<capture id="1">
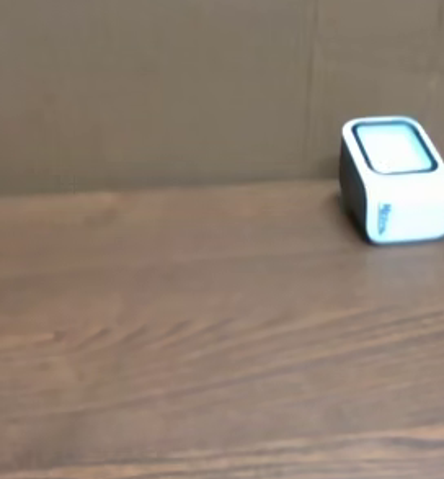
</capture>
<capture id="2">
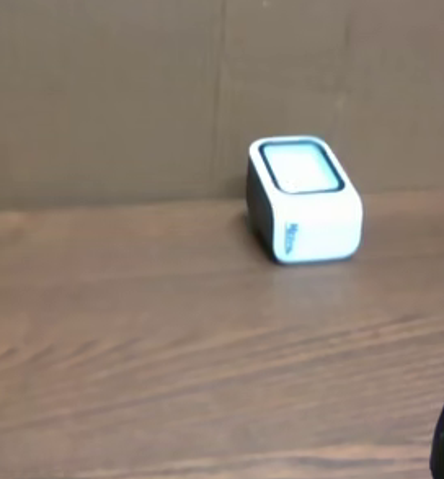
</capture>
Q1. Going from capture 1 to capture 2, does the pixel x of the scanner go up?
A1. no

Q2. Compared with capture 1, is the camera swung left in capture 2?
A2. no

